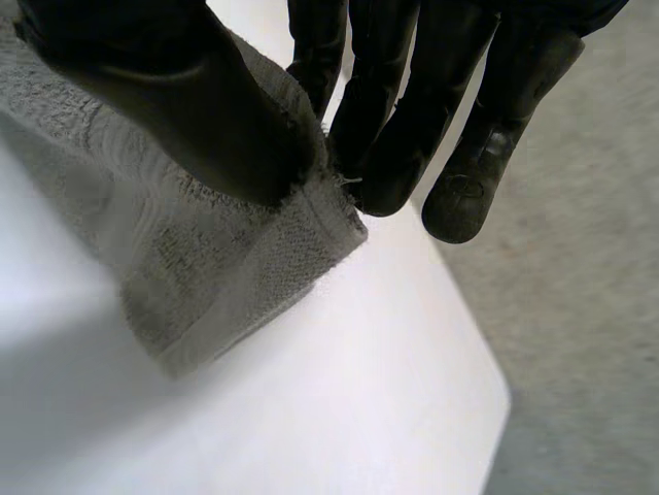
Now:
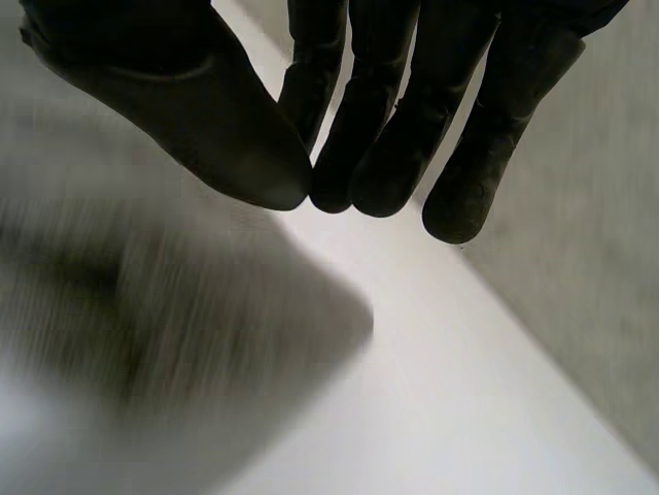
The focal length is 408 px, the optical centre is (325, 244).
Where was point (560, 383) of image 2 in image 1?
[445, 281]
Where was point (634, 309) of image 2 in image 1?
[514, 231]
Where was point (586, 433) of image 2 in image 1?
[448, 317]
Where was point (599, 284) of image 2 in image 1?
[494, 207]
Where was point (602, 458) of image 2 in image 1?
[453, 335]
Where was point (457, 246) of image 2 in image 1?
hidden
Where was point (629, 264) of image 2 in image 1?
[520, 194]
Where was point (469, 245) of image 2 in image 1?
hidden
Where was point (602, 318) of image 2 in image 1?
[490, 235]
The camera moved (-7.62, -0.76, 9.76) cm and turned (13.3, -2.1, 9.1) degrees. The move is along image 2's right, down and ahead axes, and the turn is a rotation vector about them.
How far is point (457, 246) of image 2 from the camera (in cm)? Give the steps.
Same point in image 1: hidden, so can't triangulate
Estimated depth ~ 63.9 cm
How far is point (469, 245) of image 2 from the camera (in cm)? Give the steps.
Same point in image 1: hidden, so can't triangulate
Estimated depth ~ 63.7 cm
